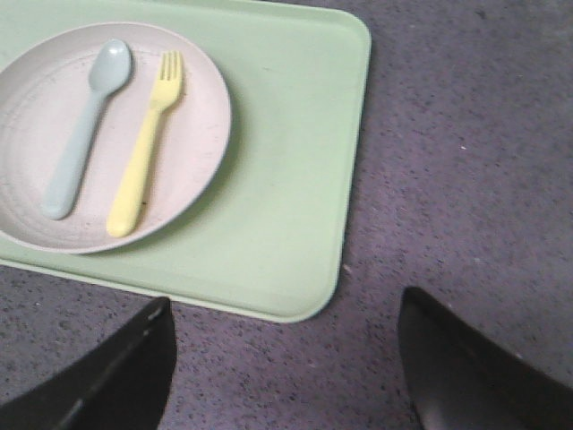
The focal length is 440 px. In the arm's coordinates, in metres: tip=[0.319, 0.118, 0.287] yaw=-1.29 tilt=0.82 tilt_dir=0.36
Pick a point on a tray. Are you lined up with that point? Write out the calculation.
Tray: pixel (253, 250)
Spot straight below the gripper: (321, 381)
Error right in the image ≈ -0.042 m
Error up in the image ≈ 0.085 m
Image right, in the arm's axes = (cos(yaw), sin(yaw)) = (cos(-1.29), sin(-1.29)) = (0.277, -0.961)
Image up, in the arm's axes = (-sin(yaw), cos(yaw)) = (0.961, 0.277)
Move = error right × image right + error up × image up = -0.042 × (0.277, -0.961) + 0.085 × (0.961, 0.277) = (0.070, 0.064) m
New position = tip + move = (0.319, 0.118) + (0.070, 0.064) = (0.389, 0.182) m
Distance to move = √(0.070² + 0.064²) = 0.095 m
Lined up (within 0.02 m)? 0.095 ≥ 0.02, so no
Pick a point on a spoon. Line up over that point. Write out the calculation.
Spoon: pixel (110, 72)
Spot straight below the gripper: (321, 381)
Error right in the image ≈ -0.158 m
Error up in the image ≈ 0.237 m
Image right, in the arm's axes = (cos(yaw), sin(yaw)) = (cos(-1.29), sin(-1.29)) = (0.277, -0.961)
Image up, in the arm's axes = (-sin(yaw), cos(yaw)) = (0.961, 0.277)
Move = error right × image right + error up × image up = -0.158 × (0.277, -0.961) + 0.237 × (0.961, 0.277) = (0.184, 0.217) m
New position = tip + move = (0.319, 0.118) + (0.184, 0.217) = (0.503, 0.335) m
Distance to move = √(0.184² + 0.217²) = 0.285 m
Lined up to begin with (within 0.02 m)? 0.285 ≥ 0.02, so no
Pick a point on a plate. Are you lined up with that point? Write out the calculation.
Plate: pixel (45, 89)
Spot straight below the gripper: (321, 381)
Error right in the image ≈ -0.214 m
Error up in the image ≈ 0.226 m
Image right, in the arm's axes = (cos(yaw), sin(yaw)) = (cos(-1.29), sin(-1.29)) = (0.277, -0.961)
Image up, in the arm's axes = (-sin(yaw), cos(yaw)) = (0.961, 0.277)
Move = error right × image right + error up × image up = -0.214 × (0.277, -0.961) + 0.226 × (0.961, 0.277) = (0.158, 0.268) m
New position = tip + move = (0.319, 0.118) + (0.158, 0.268) = (0.477, 0.386) m
Distance to move = √(0.158² + 0.268²) = 0.311 m
Lined up (within 0.02 m)? 0.311 ≥ 0.02, so no
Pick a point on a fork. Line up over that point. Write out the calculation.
Fork: pixel (126, 208)
Spot straight below the gripper: (321, 381)
Error right in the image ≈ -0.129 m
Error up in the image ≈ 0.113 m
Image right, in the arm's axes = (cos(yaw), sin(yaw)) = (cos(-1.29), sin(-1.29)) = (0.277, -0.961)
Image up, in the arm's axes = (-sin(yaw), cos(yaw)) = (0.961, 0.277)
Move = error right × image right + error up × image up = -0.129 × (0.277, -0.961) + 0.113 × (0.961, 0.277) = (0.073, 0.155) m
New position = tip + move = (0.319, 0.118) + (0.073, 0.155) = (0.392, 0.273) m
Distance to move = √(0.073² + 0.155²) = 0.171 m
Lined up to begin with (within 0.02 m)? 0.171 ≥ 0.02, so no
